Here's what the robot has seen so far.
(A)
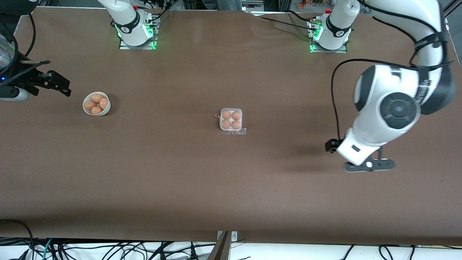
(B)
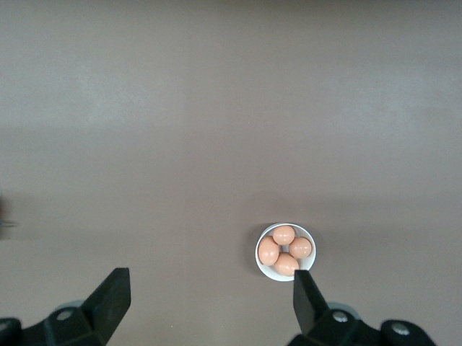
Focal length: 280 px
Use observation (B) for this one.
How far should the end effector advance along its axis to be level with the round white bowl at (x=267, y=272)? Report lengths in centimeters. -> 36.7 cm
